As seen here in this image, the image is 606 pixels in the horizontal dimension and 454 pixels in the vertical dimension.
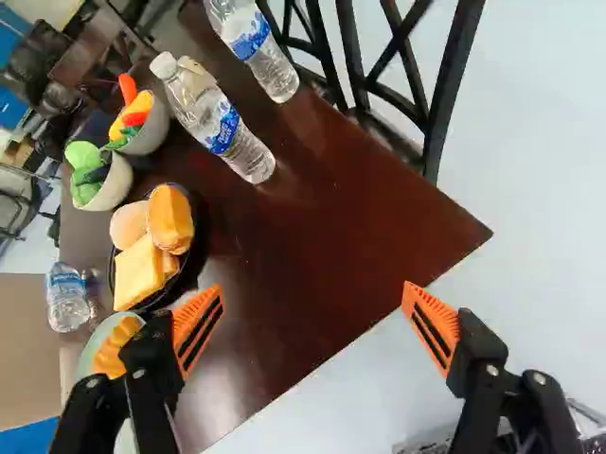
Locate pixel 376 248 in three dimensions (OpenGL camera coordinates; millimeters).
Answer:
(78, -15, -280)

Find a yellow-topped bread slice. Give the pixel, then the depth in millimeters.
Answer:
[139,270], 397 millimeters

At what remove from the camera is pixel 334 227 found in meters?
0.31

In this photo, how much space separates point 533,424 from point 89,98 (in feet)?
4.47

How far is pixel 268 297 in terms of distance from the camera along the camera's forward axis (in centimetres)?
32.2

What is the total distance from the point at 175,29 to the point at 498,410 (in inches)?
45.54

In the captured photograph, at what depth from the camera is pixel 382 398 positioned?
832 millimetres

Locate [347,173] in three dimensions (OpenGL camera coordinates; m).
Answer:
(0.050, 0.090, -0.326)

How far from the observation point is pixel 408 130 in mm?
1054

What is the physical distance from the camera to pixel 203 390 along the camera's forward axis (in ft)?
1.06

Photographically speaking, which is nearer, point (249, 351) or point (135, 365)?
point (135, 365)

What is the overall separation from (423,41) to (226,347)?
1626mm

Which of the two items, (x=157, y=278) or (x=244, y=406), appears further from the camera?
(x=157, y=278)

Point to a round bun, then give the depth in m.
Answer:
(129, 224), 0.439 m

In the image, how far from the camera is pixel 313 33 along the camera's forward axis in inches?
26.73

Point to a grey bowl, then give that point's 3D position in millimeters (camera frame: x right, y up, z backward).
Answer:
(151, 136), at (-378, 232, -525)

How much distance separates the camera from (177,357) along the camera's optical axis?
11.9cm

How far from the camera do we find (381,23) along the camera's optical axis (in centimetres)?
134.2

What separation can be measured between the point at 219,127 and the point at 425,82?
1214 millimetres

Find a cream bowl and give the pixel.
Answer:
[116,186]

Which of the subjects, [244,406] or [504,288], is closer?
[244,406]

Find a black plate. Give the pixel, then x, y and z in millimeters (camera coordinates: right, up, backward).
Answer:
(195,249), at (-214, -24, -414)

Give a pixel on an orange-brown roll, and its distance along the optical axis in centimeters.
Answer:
(171, 218), 38.1 centimeters
